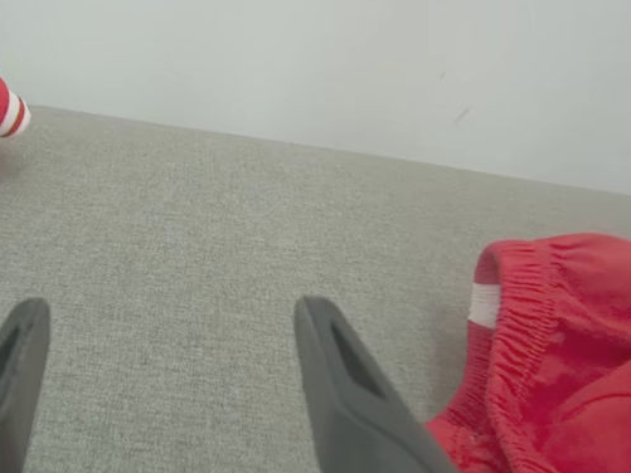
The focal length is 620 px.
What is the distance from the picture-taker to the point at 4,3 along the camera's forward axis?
1.816ft

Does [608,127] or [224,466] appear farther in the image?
[608,127]

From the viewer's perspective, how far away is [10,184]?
0.314 meters

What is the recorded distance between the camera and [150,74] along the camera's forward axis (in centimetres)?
60.8

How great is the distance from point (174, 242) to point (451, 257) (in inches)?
5.88

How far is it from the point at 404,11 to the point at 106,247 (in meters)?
0.440

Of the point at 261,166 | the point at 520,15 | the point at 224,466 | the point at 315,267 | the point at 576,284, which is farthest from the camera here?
the point at 520,15

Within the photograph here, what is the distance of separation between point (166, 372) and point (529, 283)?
0.138 meters

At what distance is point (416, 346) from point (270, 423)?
0.084 metres

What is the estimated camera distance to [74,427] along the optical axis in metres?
0.195

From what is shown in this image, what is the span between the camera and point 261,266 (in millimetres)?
301

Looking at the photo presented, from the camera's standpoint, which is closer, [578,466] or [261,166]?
[578,466]

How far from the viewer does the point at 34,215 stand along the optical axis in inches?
11.49

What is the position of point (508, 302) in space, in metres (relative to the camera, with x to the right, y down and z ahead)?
(0.068, 0.025, 0.241)

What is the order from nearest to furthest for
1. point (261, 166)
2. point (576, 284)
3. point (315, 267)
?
point (576, 284) → point (315, 267) → point (261, 166)

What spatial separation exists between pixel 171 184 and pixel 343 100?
33.2cm

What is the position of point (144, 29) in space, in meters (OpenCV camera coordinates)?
(-0.163, -0.200, 0.589)

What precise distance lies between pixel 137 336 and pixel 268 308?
2.43 inches

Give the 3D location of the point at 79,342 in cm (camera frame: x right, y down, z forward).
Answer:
(-9.1, 4.1, 22.6)

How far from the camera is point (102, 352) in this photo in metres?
0.225

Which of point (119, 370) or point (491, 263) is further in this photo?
point (491, 263)

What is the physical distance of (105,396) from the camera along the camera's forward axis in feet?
0.684

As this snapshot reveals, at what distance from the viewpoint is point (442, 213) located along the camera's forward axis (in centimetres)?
40.6
